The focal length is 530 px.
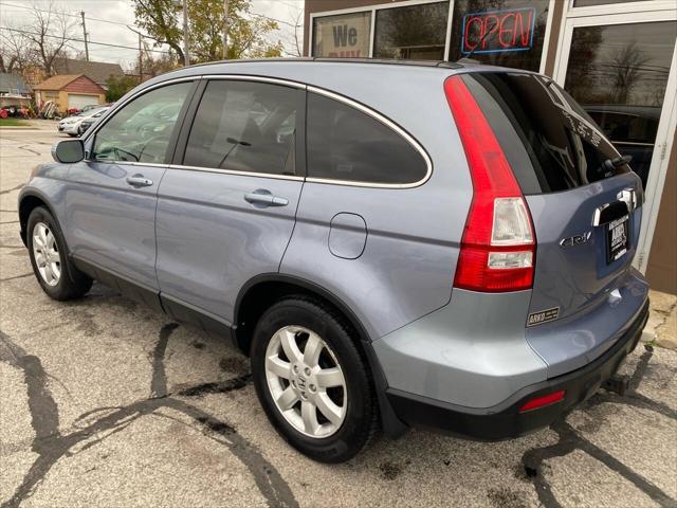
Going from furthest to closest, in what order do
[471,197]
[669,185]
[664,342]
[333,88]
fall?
[669,185] → [664,342] → [333,88] → [471,197]

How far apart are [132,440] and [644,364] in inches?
129

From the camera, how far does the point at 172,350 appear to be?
3.53m

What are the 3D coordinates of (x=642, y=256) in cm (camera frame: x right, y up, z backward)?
(287, -2, -498)

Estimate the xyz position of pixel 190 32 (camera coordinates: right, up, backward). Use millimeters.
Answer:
(-8512, 12784, -30391)

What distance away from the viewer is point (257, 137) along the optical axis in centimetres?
261

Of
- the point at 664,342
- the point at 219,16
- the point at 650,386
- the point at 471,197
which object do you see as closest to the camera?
the point at 471,197

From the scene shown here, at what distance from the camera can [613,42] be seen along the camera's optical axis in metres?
5.00

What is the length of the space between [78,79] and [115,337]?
69.3 m

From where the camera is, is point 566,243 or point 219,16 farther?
point 219,16

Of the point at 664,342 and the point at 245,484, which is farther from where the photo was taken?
the point at 664,342

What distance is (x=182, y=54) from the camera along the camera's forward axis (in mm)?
31188

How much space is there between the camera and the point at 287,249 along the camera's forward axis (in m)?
2.28

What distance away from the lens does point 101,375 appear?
3180 mm

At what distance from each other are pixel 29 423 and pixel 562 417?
2530mm

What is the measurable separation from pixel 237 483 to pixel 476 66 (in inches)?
82.1

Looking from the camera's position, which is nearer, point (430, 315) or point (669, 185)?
point (430, 315)

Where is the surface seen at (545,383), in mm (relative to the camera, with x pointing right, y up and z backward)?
(726, -455, -1851)

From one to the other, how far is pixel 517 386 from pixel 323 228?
0.95 meters

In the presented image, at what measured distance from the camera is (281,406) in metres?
2.51

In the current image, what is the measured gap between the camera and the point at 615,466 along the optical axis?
252 centimetres

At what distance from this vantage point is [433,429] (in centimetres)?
201

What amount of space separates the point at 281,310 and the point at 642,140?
13.9 feet
